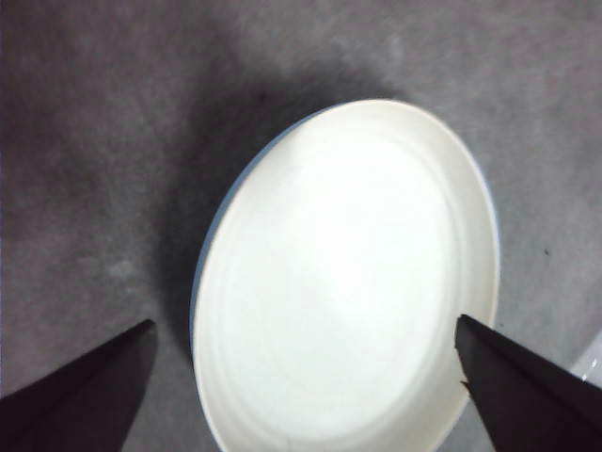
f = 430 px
Must the end effector translate rightward to align with the white plate at (350, 247)?

Yes.

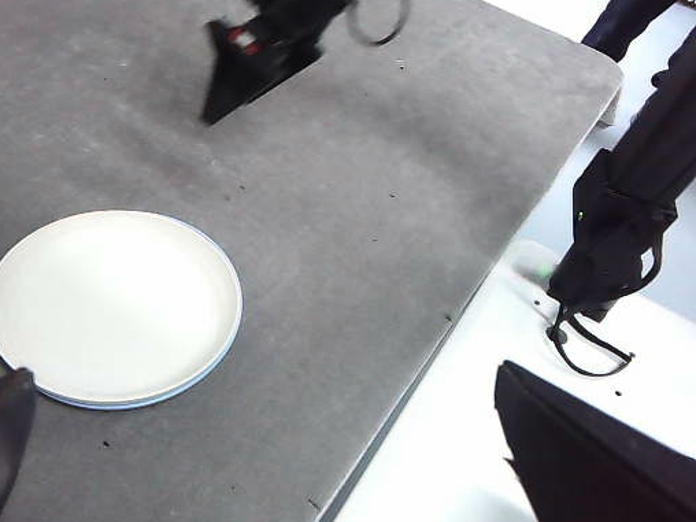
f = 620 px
Must the end effector translate rightward to align with the white plate at (115, 306)?

No.

